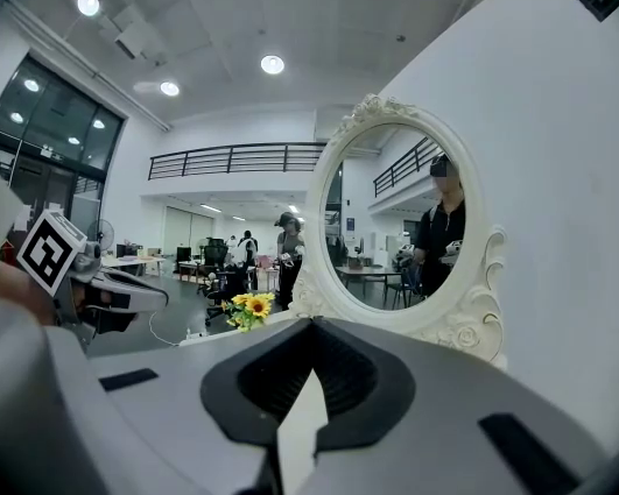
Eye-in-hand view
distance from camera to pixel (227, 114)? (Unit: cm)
roughly 418.0cm
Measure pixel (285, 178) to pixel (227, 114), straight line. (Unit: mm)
roughly 2999mm
